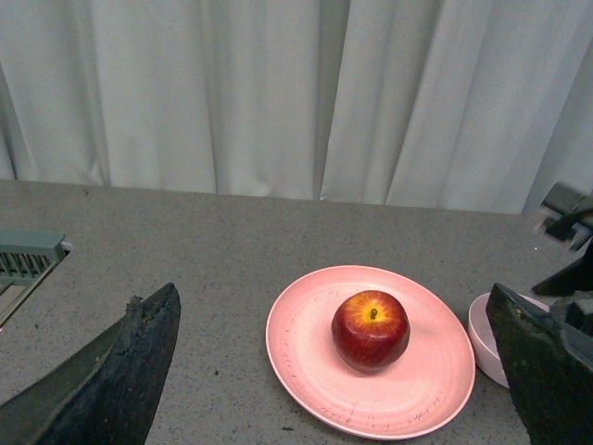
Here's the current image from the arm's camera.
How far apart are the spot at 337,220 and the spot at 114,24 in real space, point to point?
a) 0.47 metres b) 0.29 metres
a) 0.47 metres
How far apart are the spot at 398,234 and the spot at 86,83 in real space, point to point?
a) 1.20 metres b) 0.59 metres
b) 0.59 metres
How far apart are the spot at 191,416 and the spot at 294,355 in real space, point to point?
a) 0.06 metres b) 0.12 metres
b) 0.12 metres
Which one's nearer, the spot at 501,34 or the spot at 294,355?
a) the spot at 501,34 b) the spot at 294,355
b) the spot at 294,355
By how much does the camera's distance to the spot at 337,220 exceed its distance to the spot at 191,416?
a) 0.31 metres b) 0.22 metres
a) 0.31 metres
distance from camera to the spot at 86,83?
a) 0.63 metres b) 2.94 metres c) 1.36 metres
a) 0.63 metres
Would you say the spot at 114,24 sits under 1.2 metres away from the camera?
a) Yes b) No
a) Yes
